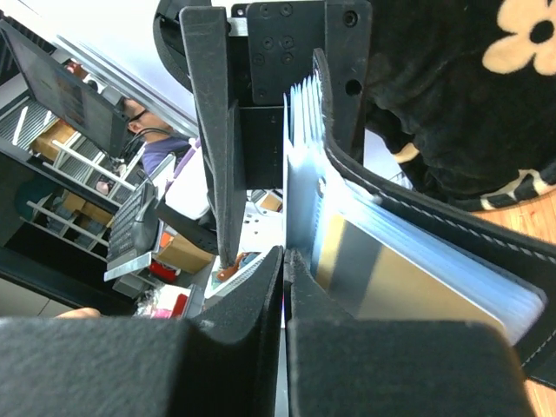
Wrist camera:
(1) Let me know the depth of the silvery credit card at (388, 278). (Unit: meters) Tell me briefly.
Solution: The silvery credit card at (388, 278) lies at roughly 0.103 metres from the camera.
(2) how far away is pixel (541, 348) from the silvery credit card at (388, 278)
(Unit: meters) Tell me briefly.
Solution: Going straight from the silvery credit card at (388, 278) to pixel (541, 348) covers 0.041 metres.
(3) How far from the camera would you say pixel (468, 133) is? (Unit: meters) Tell me briefly.
Solution: Measured from the camera, pixel (468, 133) is 0.448 metres away.
(4) What's the depth to pixel (541, 348)? (Unit: meters) Tell me briefly.
Solution: The camera sees pixel (541, 348) at a depth of 0.090 metres.
